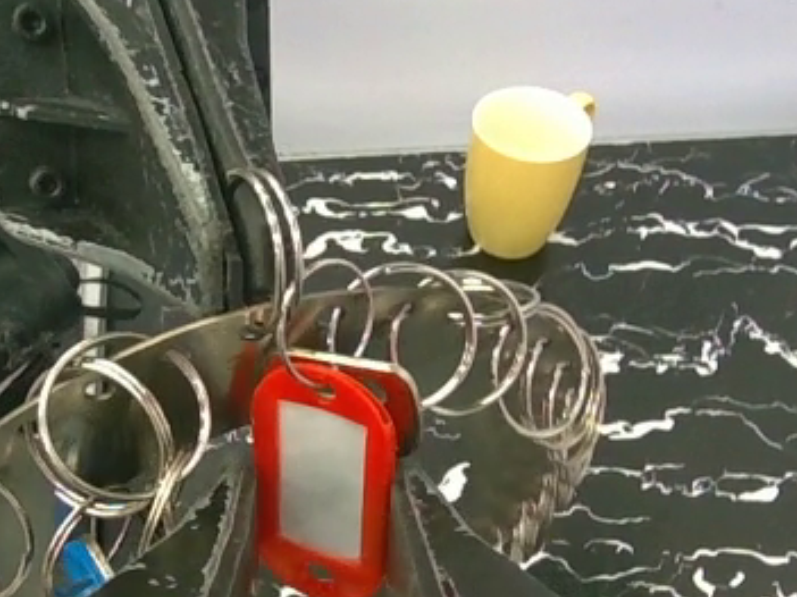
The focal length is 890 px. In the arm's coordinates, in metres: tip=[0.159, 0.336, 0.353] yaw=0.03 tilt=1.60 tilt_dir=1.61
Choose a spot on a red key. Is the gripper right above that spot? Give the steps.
Red key: at (323, 441)
Spot straight below the gripper: (325, 477)
Offset right in the image ~ -0.001 m
Offset up in the image ~ -0.007 m (as if seen from straight overhead; perspective puts the point's pixel above the landing spot)
Image right, in the arm's axes = (cos(yaw), sin(yaw)) = (cos(0.03), sin(0.03)) = (1.000, 0.030)
Image up, in the arm's axes = (-sin(yaw), cos(yaw)) = (-0.030, 1.000)
Move = offset right * image right + offset up * image up = -0.001 * (1.000, 0.030) + (-0.007) * (-0.030, 1.000) = (-0.001, -0.007) m
Target = tip + move = (0.159, 0.336) + (-0.001, -0.007) = (0.158, 0.329) m
Distance to move = sqrt((-0.001)**2 + (-0.007)**2) = 0.007 m
Lined up (within 0.02 m)? 0.007 < 0.02, so yes
